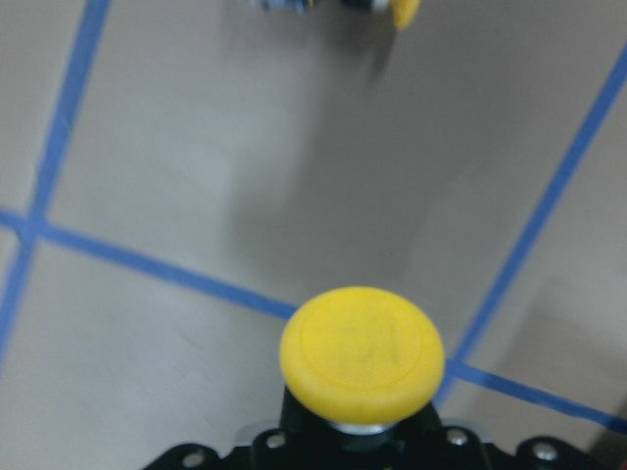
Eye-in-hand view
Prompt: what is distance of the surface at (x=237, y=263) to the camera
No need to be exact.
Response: ~24 centimeters

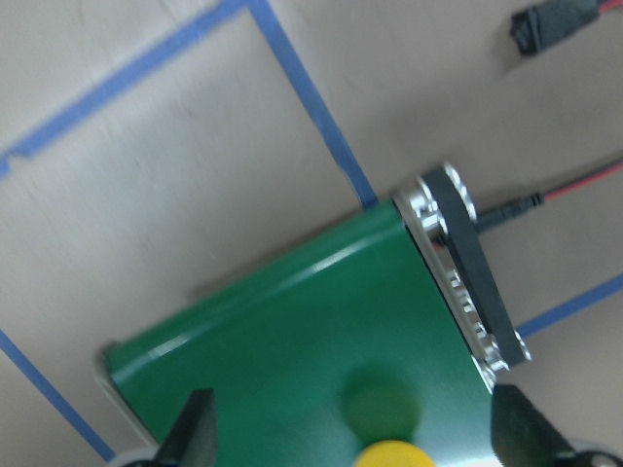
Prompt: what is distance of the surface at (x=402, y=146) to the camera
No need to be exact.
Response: ~25 centimeters

